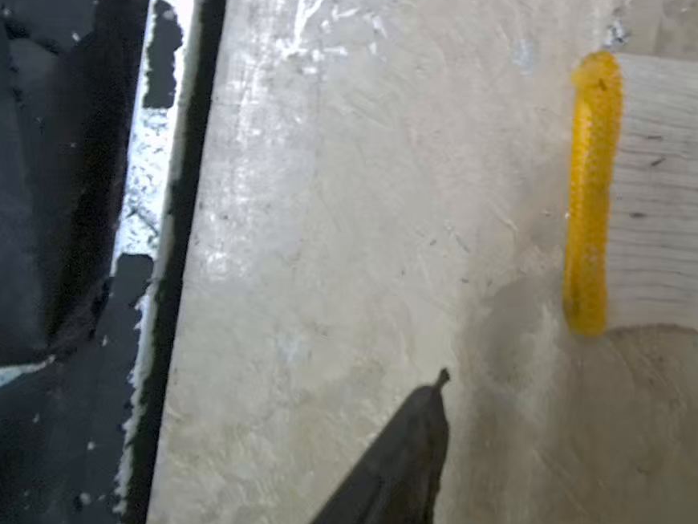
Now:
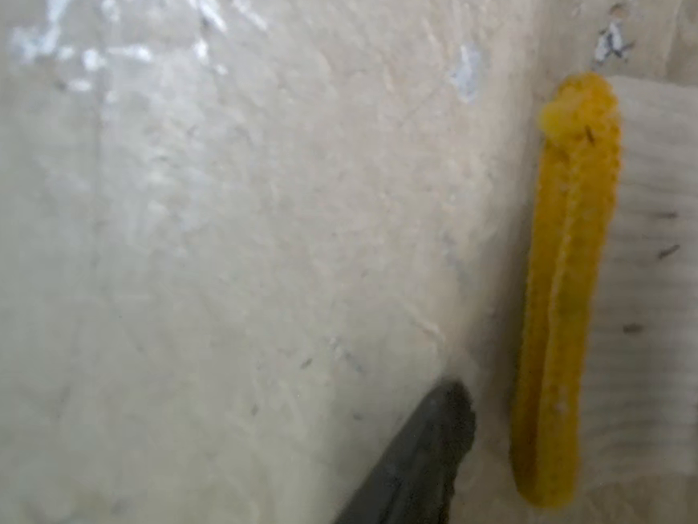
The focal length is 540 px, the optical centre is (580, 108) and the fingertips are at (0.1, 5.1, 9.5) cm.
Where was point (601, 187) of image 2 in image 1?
[610, 117]
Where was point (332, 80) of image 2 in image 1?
[446, 63]
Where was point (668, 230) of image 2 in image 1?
[657, 148]
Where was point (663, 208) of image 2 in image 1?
[652, 133]
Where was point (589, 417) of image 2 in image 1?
[612, 273]
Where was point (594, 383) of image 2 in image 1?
[614, 250]
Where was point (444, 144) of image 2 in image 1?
[512, 102]
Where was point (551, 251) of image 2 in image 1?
[580, 156]
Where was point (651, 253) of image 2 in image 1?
[646, 163]
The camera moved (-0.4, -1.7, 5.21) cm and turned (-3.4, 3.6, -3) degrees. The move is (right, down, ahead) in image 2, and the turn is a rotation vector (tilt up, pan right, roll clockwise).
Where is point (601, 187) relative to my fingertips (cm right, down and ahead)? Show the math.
Same point in image 1: (610, 117)
Lens distortion: small
With the camera's turn undone = (610, 117) rotated by (3.4, -3.6, 3) degrees = (576, 86)
Shift in y = 86 − 187 = -101 px
Pixels from centre = 86 − 108 = -22 px
Depth = (focal length × move down − pixels from centre × move ahead) ÷ shift = (540 × (-1.7) − (-22) × 5.21) ÷ (-101) = (-918 − (-114.62)) ÷ (-101) = -803.38 ÷ (-101) = 8.0 cm
Right of the camera = (x − centre x) × depth ÷ focal length = (601 − 580) × 8.0 ÷ 540 = 0.3 cm
Down from the camera = (y − centre y) × depth ÷ focal length = (187 − 108) × 8.0 ÷ 540 = 1.2 cm
From the fingertips = (right, down, depth) − fingertips = (0.3, 1.2, 8.0) − (0.1, 5.1, 9.5) = (0.2, -3.9, -1.5) cm
Between the fingers? no
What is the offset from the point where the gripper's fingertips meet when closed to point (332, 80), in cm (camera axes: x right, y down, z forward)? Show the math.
Same point in image 1: (446, 63)
Lens distortion: small
With the camera's turn undone = (446, 63) rotated by (3.4, -3.6, 3) degrees = (412, 21)
Shift in x = 412 − 332 = 80 px
Pixels from centre = 412 − 580 = -168 px
Depth = (focal length × move right − pixels from centre × move ahead) ÷ shift = (540 × (-0.4) − (-168) × 5.21) ÷ 80 = (-216 − (-875.28)) ÷ 80 = 659.28 ÷ 80 = 8.2 cm
Right of the camera = (x − centre x) × depth ÷ focal length = (332 − 580) × 8.2 ÷ 540 = -3.8 cm
Down from the camera = (y − centre y) × depth ÷ focal length = (80 − 108) × 8.2 ÷ 540 = -0.4 cm
From the fingertips = (right, down, depth) − fingertips = (-3.8, -0.4, 8.2) − (0.1, 5.1, 9.5) = (-3.9, -5.5, -1.3) cm
Between the fingers? no
